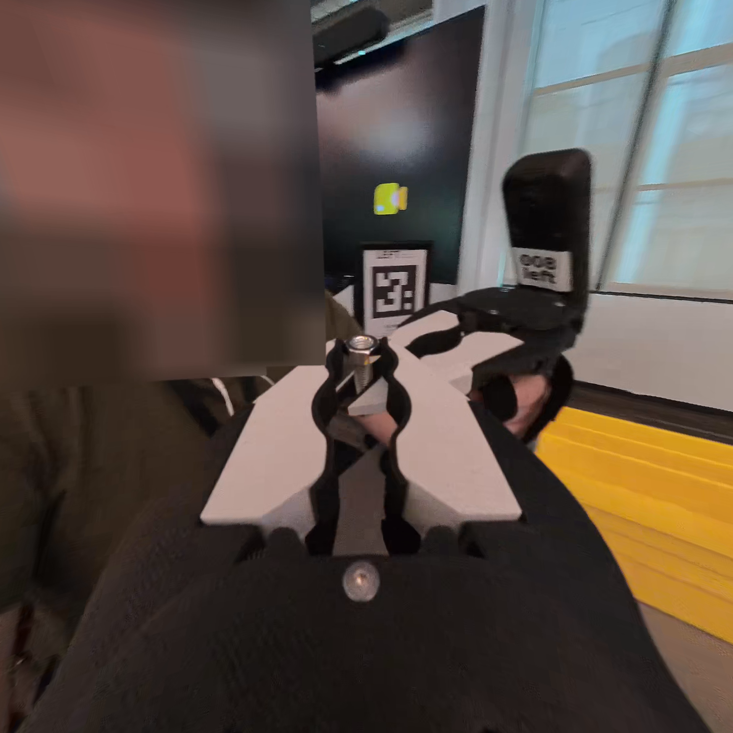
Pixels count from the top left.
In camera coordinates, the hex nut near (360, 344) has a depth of 14.6 centimeters.
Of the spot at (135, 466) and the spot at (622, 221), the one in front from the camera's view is the spot at (135, 466).
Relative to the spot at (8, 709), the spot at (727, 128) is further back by 162.8 centimeters.
